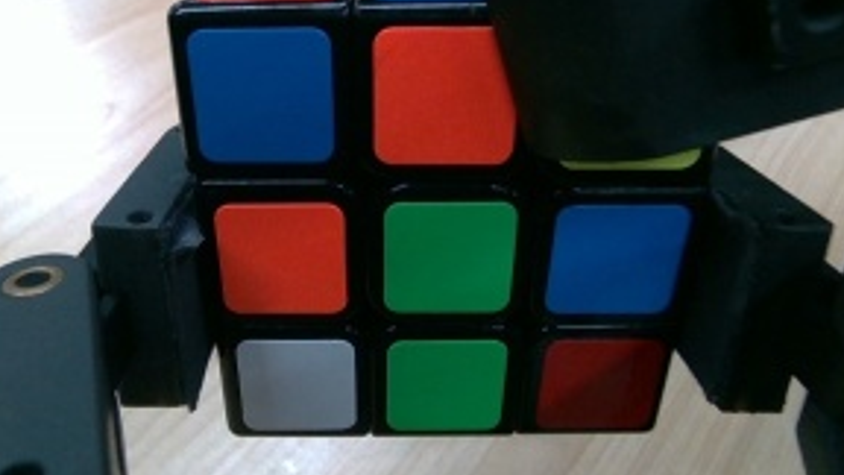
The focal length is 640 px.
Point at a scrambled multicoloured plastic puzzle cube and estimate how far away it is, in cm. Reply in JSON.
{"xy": [443, 271], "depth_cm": 7.7}
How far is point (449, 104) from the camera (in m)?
0.070
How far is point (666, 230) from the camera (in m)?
0.076
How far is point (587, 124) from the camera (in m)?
0.060
